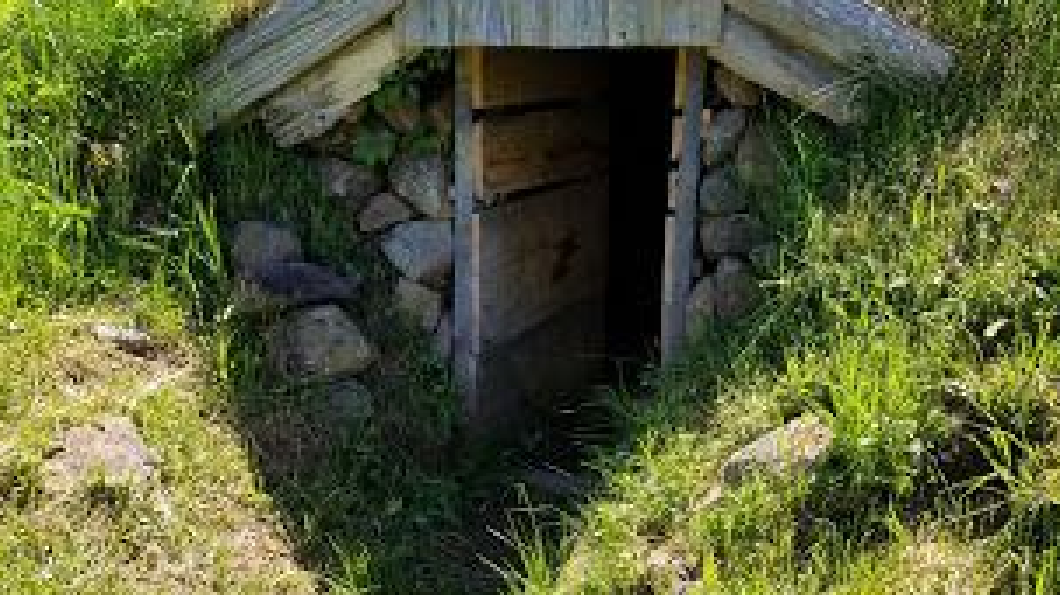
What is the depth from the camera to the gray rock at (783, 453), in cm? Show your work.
Edge pixels: (724, 481), (830, 426)
True size across the line of sight ~ 32.7 cm
Apparent size = sqrt((830 - 724)**2 + (481 - 426)**2) = 119 px
Focal length ~ 1260 px
Distance = focal length * true size / apparent size = 1260 * 32.7 / 119 = 346.2 cm
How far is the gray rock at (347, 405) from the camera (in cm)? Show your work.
Edge pixels: (321, 402), (372, 402)
True size across the line of sight ~ 18.5 cm
Apparent size = 372 - 321 = 51 px
Distance = focal length * true size / apparent size = 1260 * 18.5 / 51 = 457.1 cm
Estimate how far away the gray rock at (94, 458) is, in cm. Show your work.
Edge pixels: (45, 466), (155, 454)
True size across the line of sight ~ 33.0 cm
Apparent size = sqrt((155 - 45)**2 + (466 - 454)**2) = 111 px
Distance = focal length * true size / apparent size = 1260 * 33.0 / 111 = 374.6 cm
